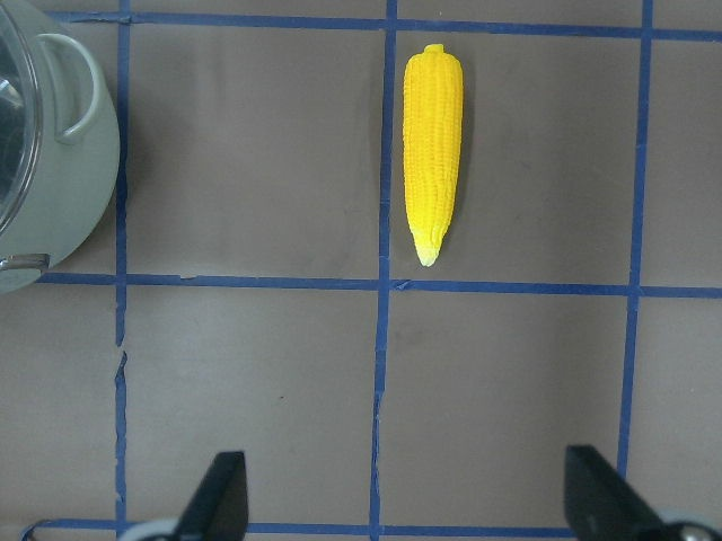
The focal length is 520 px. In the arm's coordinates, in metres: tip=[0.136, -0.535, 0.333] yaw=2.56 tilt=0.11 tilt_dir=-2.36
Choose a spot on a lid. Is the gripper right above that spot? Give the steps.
Lid: pixel (20, 76)
Where the gripper would land: (372, 333)
Offset right in the image ≈ -0.234 m
Offset up in the image ≈ 0.193 m
Image right, in the arm's axes = (cos(yaw), sin(yaw)) = (cos(2.56), sin(2.56)) = (-0.836, 0.549)
Image up, in the arm's axes = (-sin(yaw), cos(yaw)) = (-0.549, -0.836)
Move = offset right × image right + offset up × image up = -0.234 × (-0.836, 0.549) + 0.193 × (-0.549, -0.836) = (0.090, -0.290) m
Goal = tip + move = (0.136, -0.535) + (0.090, -0.290) = (0.226, -0.825) m
Length of the move = √(0.090² + (-0.290)²) = 0.304 m
Lined up (within 0.02 m)? 0.304 ≥ 0.02, so no
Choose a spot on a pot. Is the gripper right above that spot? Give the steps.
Pot: pixel (59, 123)
Where the gripper would land: (372, 333)
Offset right in the image ≈ -0.216 m
Offset up in the image ≈ 0.164 m
Image right, in the arm's axes = (cos(yaw), sin(yaw)) = (cos(2.56), sin(2.56)) = (-0.836, 0.549)
Image up, in the arm's axes = (-sin(yaw), cos(yaw)) = (-0.549, -0.836)
Move = offset right × image right + offset up × image up = -0.216 × (-0.836, 0.549) + 0.164 × (-0.549, -0.836) = (0.091, -0.256) m
Goal = tip + move = (0.136, -0.535) + (0.091, -0.256) = (0.227, -0.791) m
Length of the move = √(0.091² + (-0.256)²) = 0.272 m
Lined up (within 0.02 m)? 0.272 ≥ 0.02, so no
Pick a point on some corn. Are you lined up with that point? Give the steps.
Corn: pixel (432, 78)
Where the gripper would land: (372, 333)
Offset right in the image ≈ 0.052 m
Offset up in the image ≈ 0.219 m
Image right, in the arm's axes = (cos(yaw), sin(yaw)) = (cos(2.56), sin(2.56)) = (-0.836, 0.549)
Image up, in the arm's axes = (-sin(yaw), cos(yaw)) = (-0.549, -0.836)
Move = offset right × image right + offset up × image up = 0.052 × (-0.836, 0.549) + 0.219 × (-0.549, -0.836) = (-0.164, -0.155) m
Goal = tip + move = (0.136, -0.535) + (-0.164, -0.155) = (-0.028, -0.690) m
Length of the move = √((-0.164)² + (-0.155)²) = 0.226 m
Lined up (within 0.02 m)? 0.226 ≥ 0.02, so no
